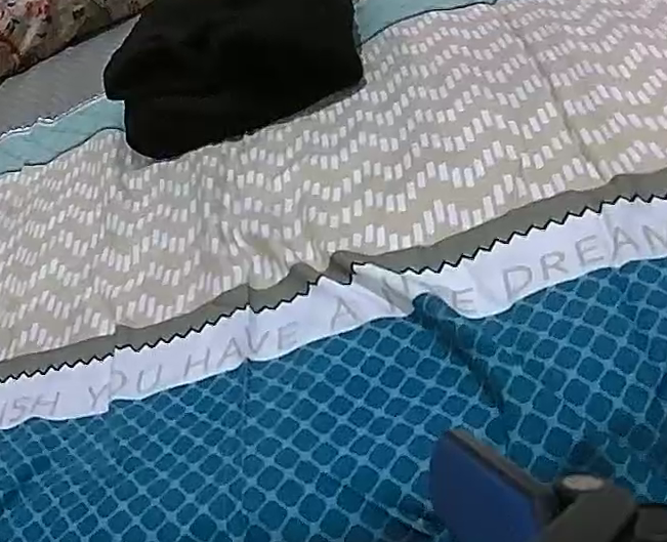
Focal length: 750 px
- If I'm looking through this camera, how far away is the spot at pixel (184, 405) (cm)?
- 35.5 cm.
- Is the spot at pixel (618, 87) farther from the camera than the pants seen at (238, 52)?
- No.
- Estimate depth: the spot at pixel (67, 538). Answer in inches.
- 11.8 in.
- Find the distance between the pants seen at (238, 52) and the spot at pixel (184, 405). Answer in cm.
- 27.4 cm.
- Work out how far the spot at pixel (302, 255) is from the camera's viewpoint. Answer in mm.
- 415 mm.
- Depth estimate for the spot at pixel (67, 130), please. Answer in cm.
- 66.3 cm.
